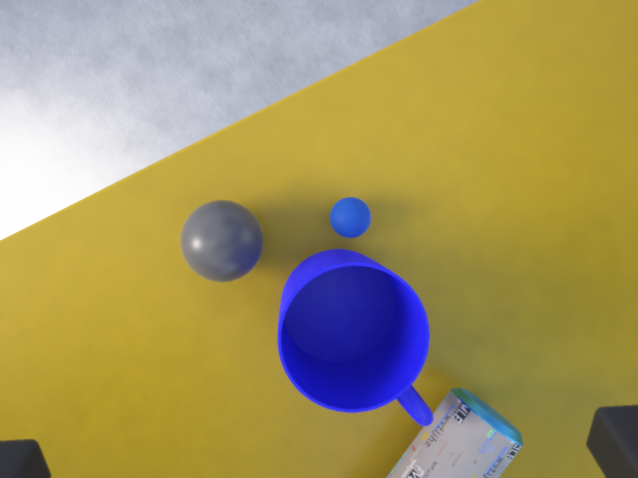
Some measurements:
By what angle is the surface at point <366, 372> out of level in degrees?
89
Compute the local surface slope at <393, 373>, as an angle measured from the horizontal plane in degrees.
90
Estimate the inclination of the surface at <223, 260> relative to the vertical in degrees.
67
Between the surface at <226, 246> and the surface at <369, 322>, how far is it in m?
0.112
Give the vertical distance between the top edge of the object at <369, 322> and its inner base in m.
0.076
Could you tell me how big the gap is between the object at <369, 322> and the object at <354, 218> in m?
0.008
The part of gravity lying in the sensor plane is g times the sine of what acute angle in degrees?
6
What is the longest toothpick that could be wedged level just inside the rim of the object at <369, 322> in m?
0.075
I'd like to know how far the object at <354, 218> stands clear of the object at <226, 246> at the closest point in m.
0.043
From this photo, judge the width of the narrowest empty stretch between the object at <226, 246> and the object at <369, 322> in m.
0.023
